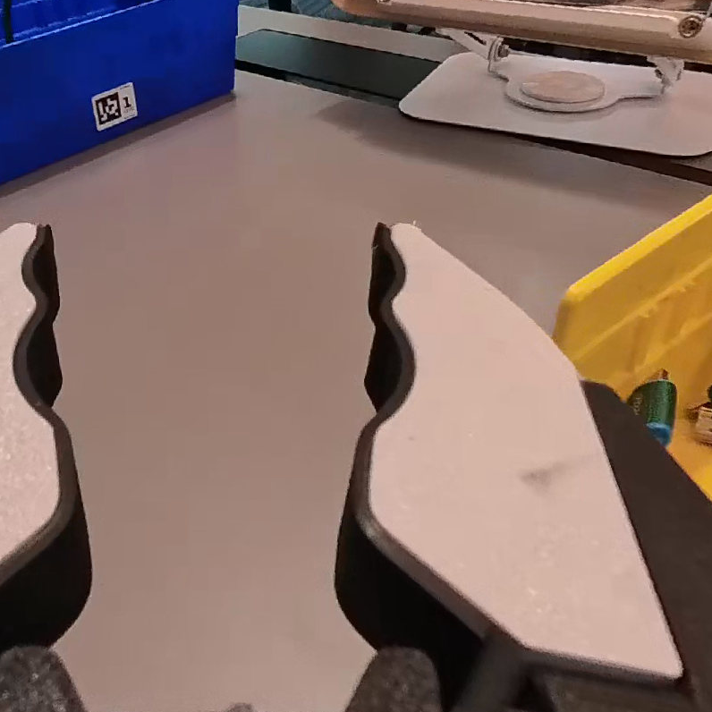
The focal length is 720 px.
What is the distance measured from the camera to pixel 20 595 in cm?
6.6

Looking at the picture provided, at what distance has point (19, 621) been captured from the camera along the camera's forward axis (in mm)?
68

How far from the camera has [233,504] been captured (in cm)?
29.7

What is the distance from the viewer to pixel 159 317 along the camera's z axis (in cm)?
38.4

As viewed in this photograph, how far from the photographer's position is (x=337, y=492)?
30.4 centimetres

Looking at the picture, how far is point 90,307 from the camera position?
39.1 cm

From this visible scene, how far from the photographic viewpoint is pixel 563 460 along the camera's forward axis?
3.44 inches

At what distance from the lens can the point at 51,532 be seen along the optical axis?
69 mm

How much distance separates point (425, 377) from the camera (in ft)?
0.31
